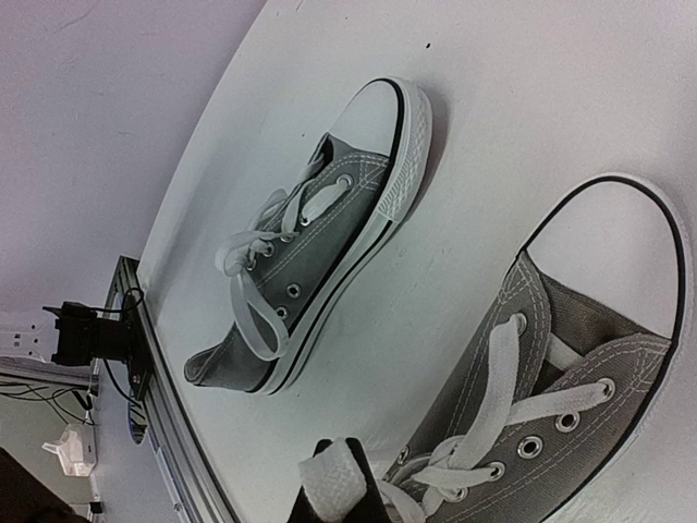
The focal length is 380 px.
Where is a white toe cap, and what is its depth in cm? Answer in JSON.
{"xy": [606, 245], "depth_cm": 11.4}
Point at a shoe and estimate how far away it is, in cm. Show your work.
Pixel: (310, 239)
Opposite edges: (262, 207), (357, 271)
Size in pixels = √((357 − 262)² + (271 − 207)²) = 115 px
Physical size ≈ 7.5 cm
Depth = focal length × physical size ÷ size in pixels = 380 × 7.5 ÷ 115 = 24.8 cm
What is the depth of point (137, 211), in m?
0.616
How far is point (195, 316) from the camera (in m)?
0.414
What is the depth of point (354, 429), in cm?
22.5
